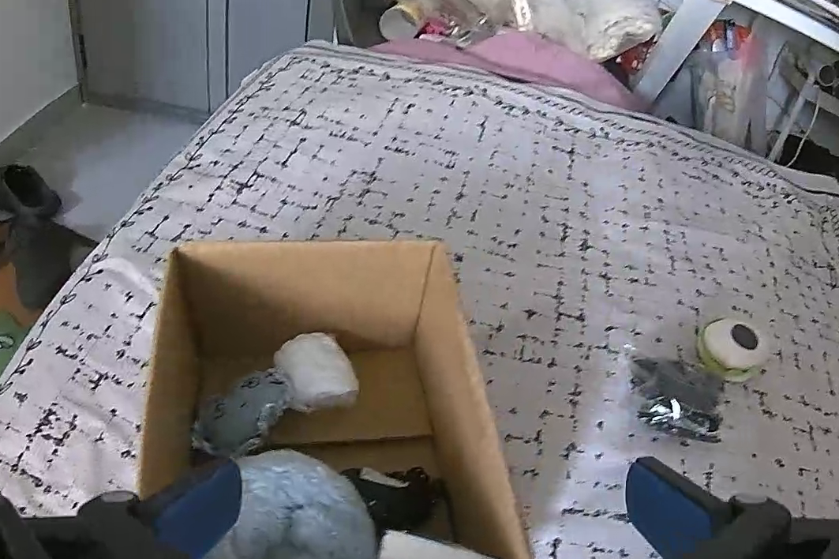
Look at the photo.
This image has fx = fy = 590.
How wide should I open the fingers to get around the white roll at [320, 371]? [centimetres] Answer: 4.1 cm
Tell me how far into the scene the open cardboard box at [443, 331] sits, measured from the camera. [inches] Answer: 12.7 in
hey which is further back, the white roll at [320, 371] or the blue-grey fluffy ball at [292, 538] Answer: the white roll
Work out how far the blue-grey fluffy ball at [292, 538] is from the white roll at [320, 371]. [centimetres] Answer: 11.5 cm
